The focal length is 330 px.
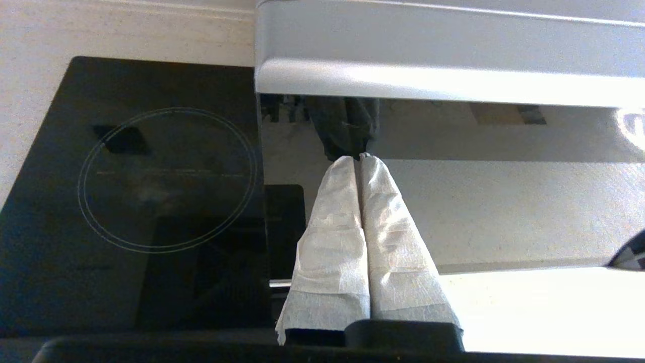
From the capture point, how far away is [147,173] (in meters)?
0.332

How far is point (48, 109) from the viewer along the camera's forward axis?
36.0 centimetres

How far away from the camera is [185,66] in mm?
398

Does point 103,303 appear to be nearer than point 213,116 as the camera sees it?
Yes

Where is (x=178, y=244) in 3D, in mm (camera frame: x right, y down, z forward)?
(-136, 59, 304)

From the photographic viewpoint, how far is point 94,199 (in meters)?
0.315

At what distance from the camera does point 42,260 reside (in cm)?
28.5

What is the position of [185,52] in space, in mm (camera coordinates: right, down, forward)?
(-174, -164, 409)

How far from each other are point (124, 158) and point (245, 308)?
20.5 cm

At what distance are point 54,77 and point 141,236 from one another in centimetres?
23.9

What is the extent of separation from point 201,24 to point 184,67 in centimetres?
7.6

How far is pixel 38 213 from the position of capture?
0.306 m

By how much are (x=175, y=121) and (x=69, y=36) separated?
0.645ft

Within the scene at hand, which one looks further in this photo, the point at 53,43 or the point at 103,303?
the point at 53,43

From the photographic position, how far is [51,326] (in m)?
0.261

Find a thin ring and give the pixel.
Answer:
(166, 178)

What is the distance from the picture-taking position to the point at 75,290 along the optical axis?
276 millimetres
